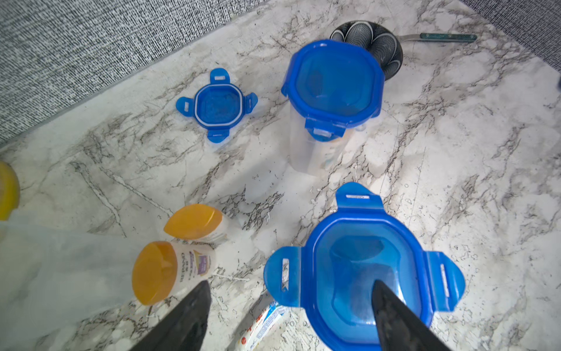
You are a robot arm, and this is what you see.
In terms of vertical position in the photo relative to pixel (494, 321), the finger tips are further up.
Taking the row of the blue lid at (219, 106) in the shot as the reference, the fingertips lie below it.
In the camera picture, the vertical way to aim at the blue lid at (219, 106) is up.
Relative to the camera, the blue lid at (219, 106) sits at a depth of 0.313 m.
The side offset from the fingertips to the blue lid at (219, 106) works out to 0.107 m to the left.
